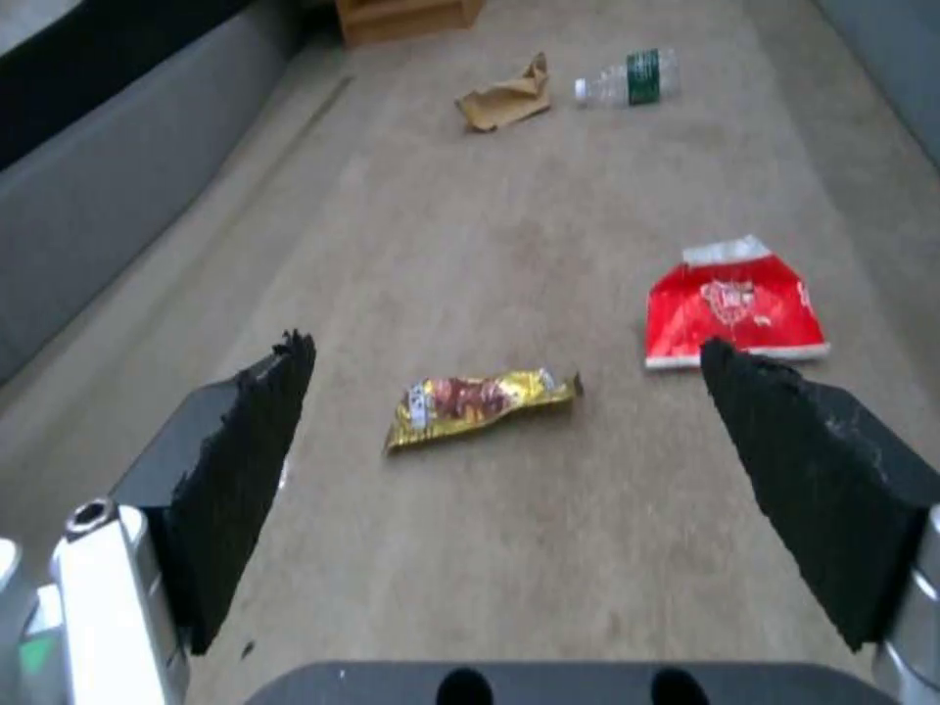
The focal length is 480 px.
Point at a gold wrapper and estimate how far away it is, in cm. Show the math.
Location: (478, 400)
Opposite edges: (393, 419), (578, 374)
Size in the image = √((578 − 393)² + (419 − 374)²) = 190 px
Actual size ≈ 19.7 cm
Distance from the camera = focal length × actual size ÷ size in the image = 480 × 19.7 ÷ 190 = 49.8 cm
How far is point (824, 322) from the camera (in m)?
0.481
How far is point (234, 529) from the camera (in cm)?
8.5
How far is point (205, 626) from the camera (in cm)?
7.7
